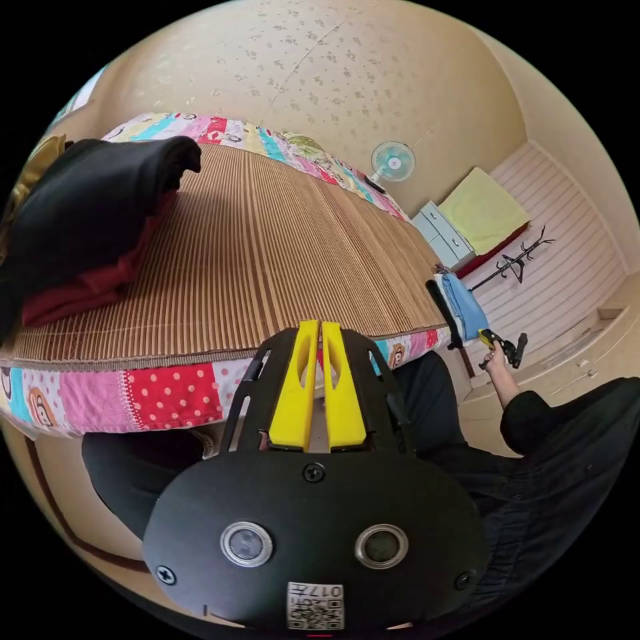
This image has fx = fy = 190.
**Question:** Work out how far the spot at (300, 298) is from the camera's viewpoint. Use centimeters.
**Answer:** 40.5

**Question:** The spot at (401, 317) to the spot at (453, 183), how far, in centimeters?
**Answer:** 282.6

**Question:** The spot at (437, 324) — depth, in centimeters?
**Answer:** 77.7

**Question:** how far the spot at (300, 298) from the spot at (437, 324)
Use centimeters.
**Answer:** 68.4

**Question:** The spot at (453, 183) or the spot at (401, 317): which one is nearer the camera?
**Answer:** spot at (401, 317)

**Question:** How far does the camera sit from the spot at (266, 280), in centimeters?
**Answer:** 37.7

